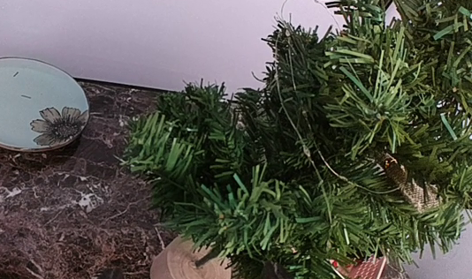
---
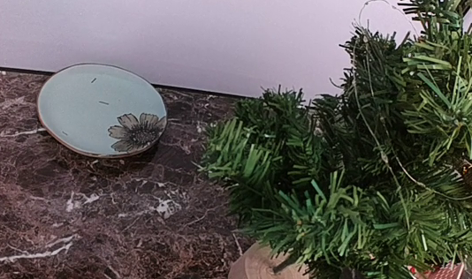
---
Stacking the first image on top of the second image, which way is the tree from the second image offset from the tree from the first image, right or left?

right

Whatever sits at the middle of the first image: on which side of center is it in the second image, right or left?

right

